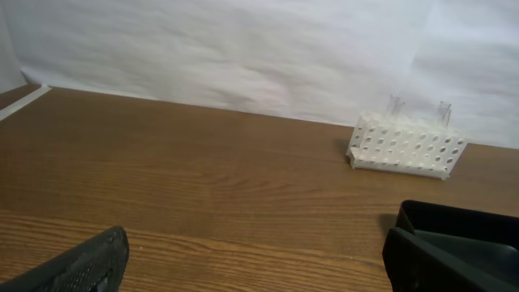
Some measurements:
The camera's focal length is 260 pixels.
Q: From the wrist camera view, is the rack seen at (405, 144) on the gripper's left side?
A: no
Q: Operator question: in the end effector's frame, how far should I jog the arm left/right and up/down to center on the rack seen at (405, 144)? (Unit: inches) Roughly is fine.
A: 9 right / 5 down
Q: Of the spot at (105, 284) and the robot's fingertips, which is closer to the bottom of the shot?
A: the spot at (105, 284)
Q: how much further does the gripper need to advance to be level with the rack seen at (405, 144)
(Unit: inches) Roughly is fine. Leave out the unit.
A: 14
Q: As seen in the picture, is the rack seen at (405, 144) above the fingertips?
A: yes
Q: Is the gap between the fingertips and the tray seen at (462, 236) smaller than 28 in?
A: yes
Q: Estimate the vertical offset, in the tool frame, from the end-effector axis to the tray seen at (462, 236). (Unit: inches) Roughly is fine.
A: 7 down
